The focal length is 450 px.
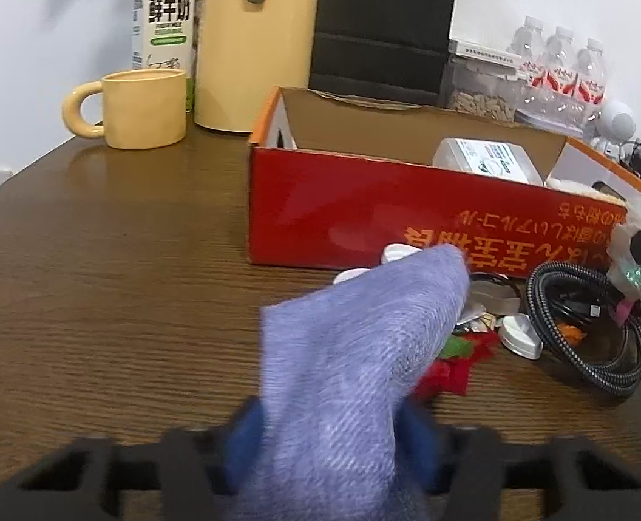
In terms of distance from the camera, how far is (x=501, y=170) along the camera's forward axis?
35.8 cm

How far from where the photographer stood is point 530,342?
21.3 centimetres

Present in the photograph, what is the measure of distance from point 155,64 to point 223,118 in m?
0.155

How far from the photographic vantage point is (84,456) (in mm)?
80

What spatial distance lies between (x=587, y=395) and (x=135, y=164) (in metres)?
0.412

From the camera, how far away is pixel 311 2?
0.473 m

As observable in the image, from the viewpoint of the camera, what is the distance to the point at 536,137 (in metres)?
0.447

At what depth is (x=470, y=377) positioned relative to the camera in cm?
20.0

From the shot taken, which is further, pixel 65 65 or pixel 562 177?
pixel 65 65

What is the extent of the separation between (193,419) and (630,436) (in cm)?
20.2

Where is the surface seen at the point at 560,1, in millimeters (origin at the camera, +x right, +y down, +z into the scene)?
(412, -464, 618)

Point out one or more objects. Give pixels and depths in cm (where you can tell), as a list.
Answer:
- yellow mug (142,101): 42.0 cm
- wooden table (63,304): 21.4 cm
- red cardboard box (336,219): 24.7 cm
- purple cloth (354,353): 13.8 cm
- braided cable coil (591,328)

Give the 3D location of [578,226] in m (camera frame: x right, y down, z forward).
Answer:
(0.161, -0.024, 0.250)

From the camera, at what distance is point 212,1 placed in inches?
17.64

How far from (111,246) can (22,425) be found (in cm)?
14.7

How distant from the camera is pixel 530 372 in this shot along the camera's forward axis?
0.206 metres

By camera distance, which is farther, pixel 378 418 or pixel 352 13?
pixel 352 13

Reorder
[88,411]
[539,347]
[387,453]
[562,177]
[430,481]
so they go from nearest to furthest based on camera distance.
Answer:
[430,481], [387,453], [88,411], [539,347], [562,177]
